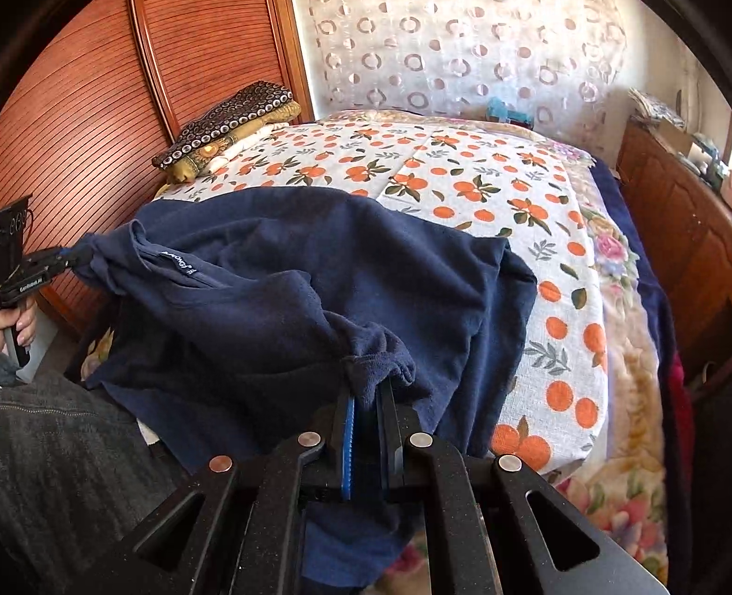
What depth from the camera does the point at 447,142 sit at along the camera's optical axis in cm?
38.4

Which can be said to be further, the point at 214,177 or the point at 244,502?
the point at 214,177

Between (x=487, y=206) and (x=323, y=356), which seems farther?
(x=487, y=206)

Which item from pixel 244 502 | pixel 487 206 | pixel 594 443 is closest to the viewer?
pixel 244 502

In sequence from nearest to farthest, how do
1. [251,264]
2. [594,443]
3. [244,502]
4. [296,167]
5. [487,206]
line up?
[244,502], [594,443], [251,264], [487,206], [296,167]

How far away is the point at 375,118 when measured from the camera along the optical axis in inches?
48.89

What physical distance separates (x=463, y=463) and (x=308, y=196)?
0.754 ft

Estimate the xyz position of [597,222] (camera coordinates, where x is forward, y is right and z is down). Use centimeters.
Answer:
(64.3, 70.0, -23.8)

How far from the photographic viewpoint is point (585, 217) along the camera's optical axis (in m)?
0.661

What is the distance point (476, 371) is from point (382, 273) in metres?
0.085

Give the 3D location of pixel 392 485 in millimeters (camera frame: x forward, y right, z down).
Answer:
(61, 7, 47)

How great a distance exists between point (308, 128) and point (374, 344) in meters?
0.530

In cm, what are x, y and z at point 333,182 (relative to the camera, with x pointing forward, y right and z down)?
(32.5, -3.8, -13.8)

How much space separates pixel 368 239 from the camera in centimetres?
19.8

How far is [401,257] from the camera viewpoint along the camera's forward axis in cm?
18.6

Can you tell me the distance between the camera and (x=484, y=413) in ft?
0.458

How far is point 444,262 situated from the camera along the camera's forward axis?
0.188 meters

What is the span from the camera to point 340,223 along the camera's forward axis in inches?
8.15

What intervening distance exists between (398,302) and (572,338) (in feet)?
0.416

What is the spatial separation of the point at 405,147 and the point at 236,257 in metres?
0.294

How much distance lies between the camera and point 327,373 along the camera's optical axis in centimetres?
12.3

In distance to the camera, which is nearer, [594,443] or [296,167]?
[594,443]

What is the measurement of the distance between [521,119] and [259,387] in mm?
2065
